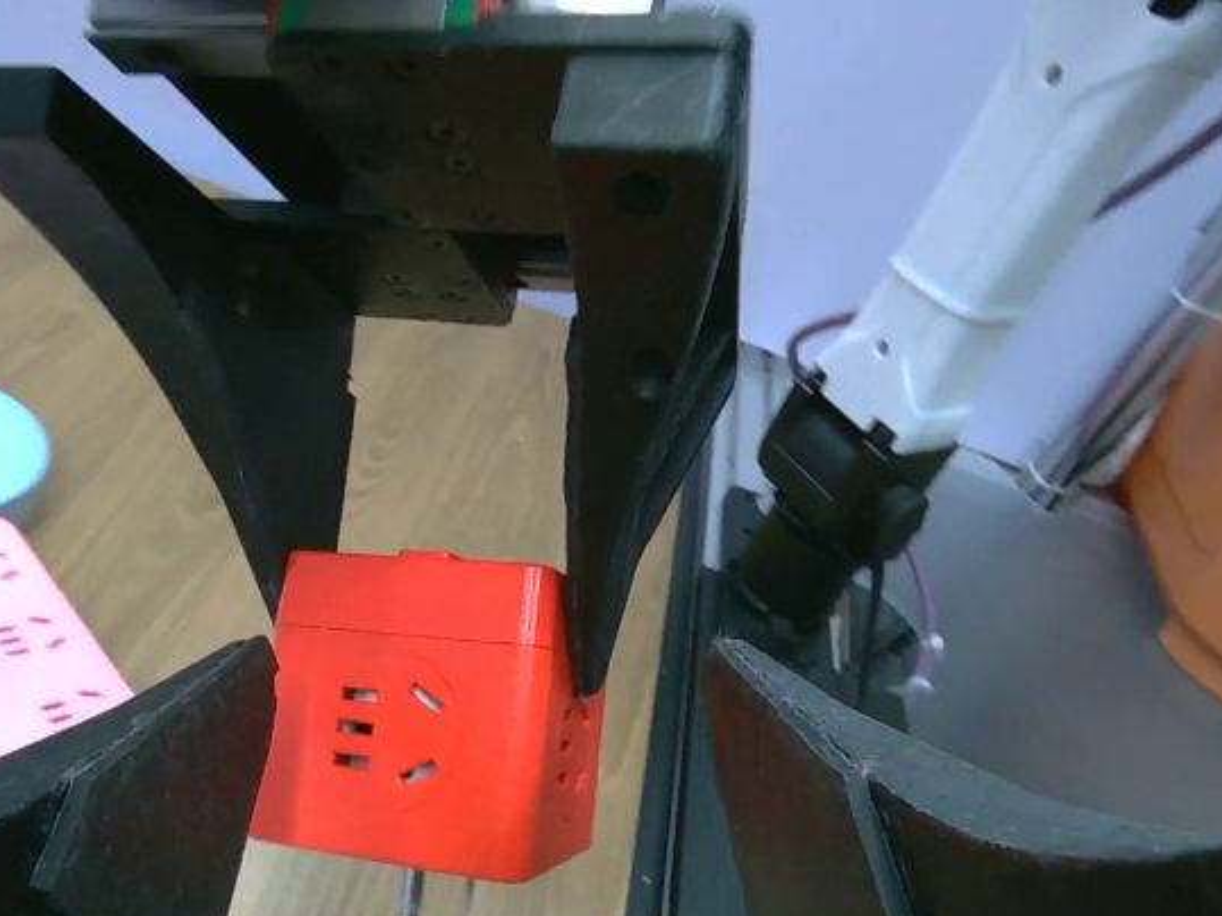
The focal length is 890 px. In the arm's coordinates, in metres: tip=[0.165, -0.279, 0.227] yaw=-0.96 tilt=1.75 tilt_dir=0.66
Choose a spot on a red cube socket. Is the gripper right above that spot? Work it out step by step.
Red cube socket: pixel (434, 747)
Spot straight below the gripper: (488, 653)
Offset right in the picture ~ -0.004 m
Offset up in the picture ~ -0.002 m
Picture right, in the arm's axes = (cos(yaw), sin(yaw)) = (cos(-0.96), sin(-0.96)) = (0.574, -0.819)
Picture up, in the arm's axes = (-sin(yaw), cos(yaw)) = (0.819, 0.574)
Move = offset right * picture right + offset up * picture up = -0.004 * (0.574, -0.819) + (-0.002) * (0.819, 0.574) = (-0.004, 0.002) m
Goal = tip + move = (0.165, -0.279) + (-0.004, 0.002) = (0.161, -0.277) m
Length of the move = sqrt((-0.004)**2 + 0.002**2) = 0.004 m
Lined up (within 0.02 m)? 0.004 < 0.02, so yes
